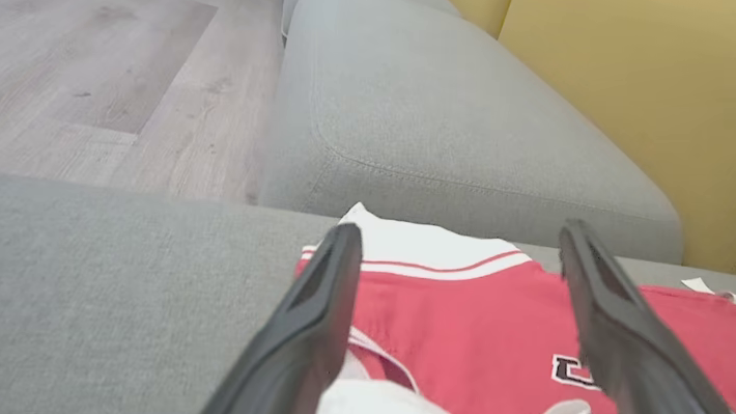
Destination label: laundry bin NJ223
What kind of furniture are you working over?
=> A grey upholstered sofa.
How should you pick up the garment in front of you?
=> Pinch a fold of fabric gently.
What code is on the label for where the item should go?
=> The label's code is NJ223.
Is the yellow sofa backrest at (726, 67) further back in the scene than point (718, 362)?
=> yep
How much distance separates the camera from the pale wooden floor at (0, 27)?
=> It's about 143.7 cm away.
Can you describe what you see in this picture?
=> A red and white piece of clothing lies on a grey sofa with a yellow back, between the two dark fingers of my gripper, with a pale wooden floor beyond.
